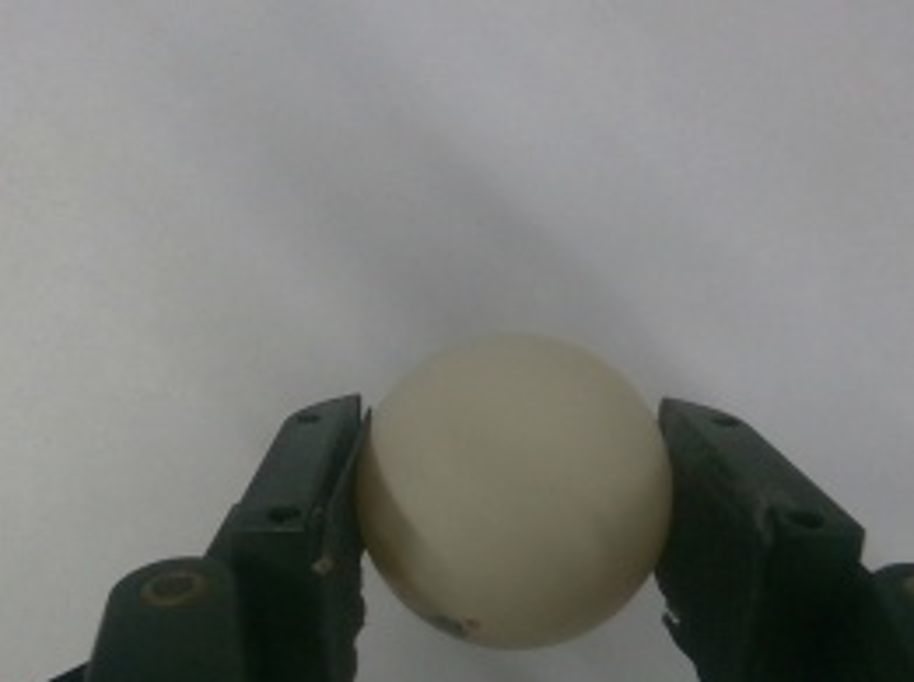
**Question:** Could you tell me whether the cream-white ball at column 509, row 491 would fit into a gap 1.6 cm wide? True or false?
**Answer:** false

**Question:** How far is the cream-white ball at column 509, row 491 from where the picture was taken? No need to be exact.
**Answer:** Its depth is about 3 in.

